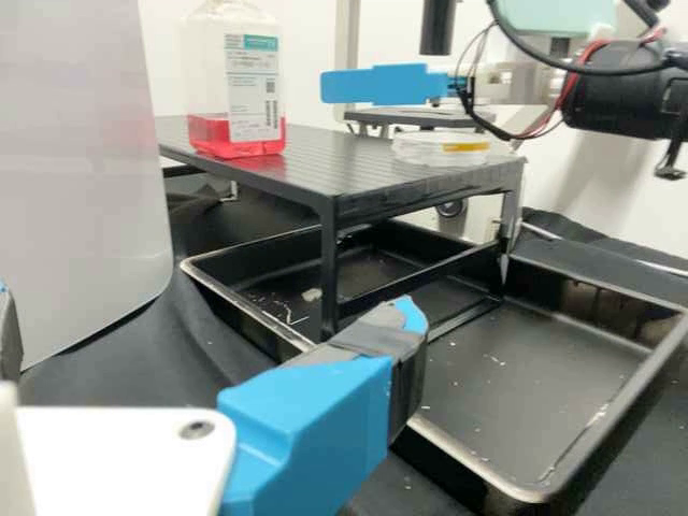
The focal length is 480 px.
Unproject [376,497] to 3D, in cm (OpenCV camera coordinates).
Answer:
(2.0, 13.2, 27.1)

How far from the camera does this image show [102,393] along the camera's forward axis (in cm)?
35.3

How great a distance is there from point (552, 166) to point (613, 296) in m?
0.391

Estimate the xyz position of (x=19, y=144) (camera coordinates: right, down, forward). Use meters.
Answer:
(-0.225, -0.081, 0.342)

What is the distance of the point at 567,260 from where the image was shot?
1.999ft

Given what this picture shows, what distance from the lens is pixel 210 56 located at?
16.11 inches

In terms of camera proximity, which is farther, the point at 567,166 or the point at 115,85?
the point at 567,166

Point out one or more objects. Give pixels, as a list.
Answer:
- petri dish (448, 148)

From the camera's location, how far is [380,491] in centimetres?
27.4

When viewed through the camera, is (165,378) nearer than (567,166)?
Yes

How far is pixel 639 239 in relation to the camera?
70.2 centimetres

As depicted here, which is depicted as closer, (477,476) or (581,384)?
(477,476)

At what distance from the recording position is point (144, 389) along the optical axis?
0.357 meters

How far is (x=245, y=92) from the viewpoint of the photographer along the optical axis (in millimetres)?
415

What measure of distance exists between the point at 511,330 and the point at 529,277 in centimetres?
7.0

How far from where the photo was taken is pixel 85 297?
0.414 meters

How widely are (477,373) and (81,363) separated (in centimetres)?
31.6

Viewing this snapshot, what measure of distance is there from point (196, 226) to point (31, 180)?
38.9cm
